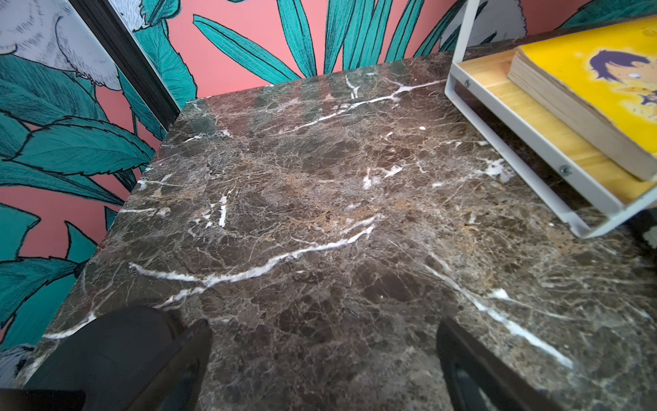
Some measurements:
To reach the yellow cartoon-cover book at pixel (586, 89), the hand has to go right.
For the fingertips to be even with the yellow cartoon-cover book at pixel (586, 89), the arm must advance 12.4 cm.
